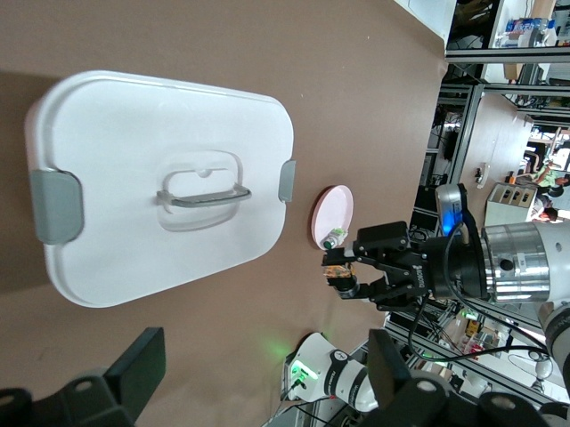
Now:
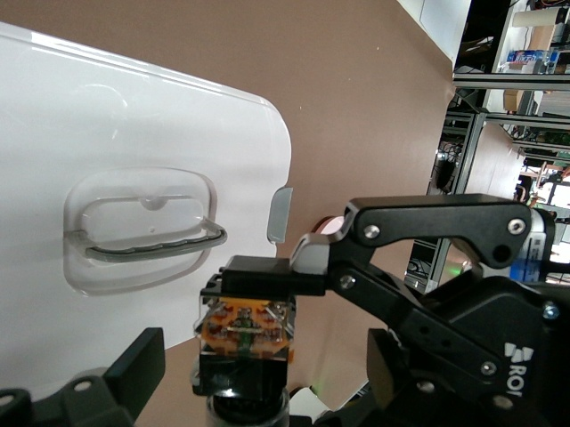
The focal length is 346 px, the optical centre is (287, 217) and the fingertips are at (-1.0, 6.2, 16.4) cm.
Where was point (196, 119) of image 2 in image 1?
[227, 117]
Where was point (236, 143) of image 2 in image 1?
[254, 131]
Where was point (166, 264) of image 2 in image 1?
[212, 214]
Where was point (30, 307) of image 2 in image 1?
[141, 237]
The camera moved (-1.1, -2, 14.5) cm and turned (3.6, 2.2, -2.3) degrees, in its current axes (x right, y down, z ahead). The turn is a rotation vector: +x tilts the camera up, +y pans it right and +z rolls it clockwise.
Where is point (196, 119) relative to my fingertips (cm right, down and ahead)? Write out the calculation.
In image 1: (227, 117)
Lens distortion: small
Without the rotation = (227, 117) rotated by (-3.6, -2.2, 2.3) degrees = (218, 137)
Parallax in x = 218 - 196 = 22 px
Pixels from centre = 218 - 287 = -69 px
Depth = (focal length × move right - pixels from centre × move ahead) / parallax = (346 × (-1.1) - (-69) × 14.5) / 22 = (-380.6 - (-1000.5)) / 22 = 619.9 / 22 = 28.2 cm
Right of the camera = (x - centre x) × depth / focal length = (196 - 287) × 28.2 / 346 = -7.4 cm
Down from the camera = (y - centre y) × depth / focal length = (119 - 217) × 28.2 / 346 = -8.0 cm
From the fingertips = (right, down, depth) - fingertips = (-7.4, -8.0, 28.2) - (-1.0, 6.2, 16.4) = (-6.4, -14.2, 11.8) cm
Between the fingers? no
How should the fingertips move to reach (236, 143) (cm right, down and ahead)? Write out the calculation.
In image 1: (254, 131)
Lens distortion: small
Without the rotation = (254, 131) rotated by (-3.6, -2.2, 2.3) degrees = (244, 152)
Parallax in y = 152 - 143 = 9 px, too small to triangulate
Depth by eye ≈ 30.9 cm
Right of the camera = (x - centre x) × depth / focal length = (236 - 287) × 30.9 / 346 = -4.6 cm
Down from the camera = (y - centre y) × depth / focal length = (143 - 217) × 30.9 / 346 = -6.6 cm
From the fingertips = (right, down, depth) - fingertips = (-4.6, -6.6, 30.9) - (-1.0, 6.2, 16.4) = (-3.6, -12.8, 14.5) cm
Between the fingers? no
